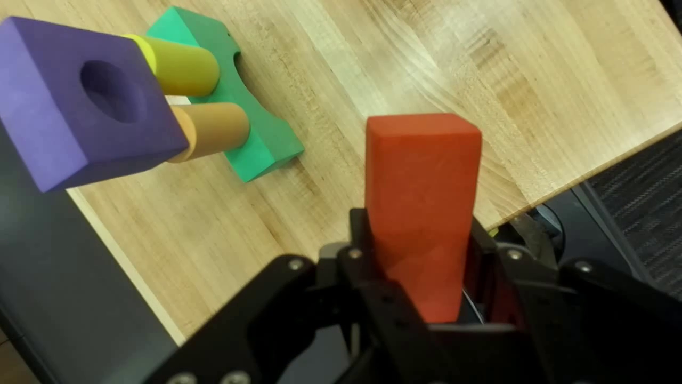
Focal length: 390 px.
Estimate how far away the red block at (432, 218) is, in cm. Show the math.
Actual size ~ 3.8 cm
Edges: (368, 217), (472, 219)
Apparent size = sqrt((472 - 368)**2 + (219 - 217)**2) = 104 px
Distance = focal length * actual size / apparent size = 390 * 3.8 / 104 = 14.2 cm
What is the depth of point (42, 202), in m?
1.90
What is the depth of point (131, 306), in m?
1.90
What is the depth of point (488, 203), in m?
0.36
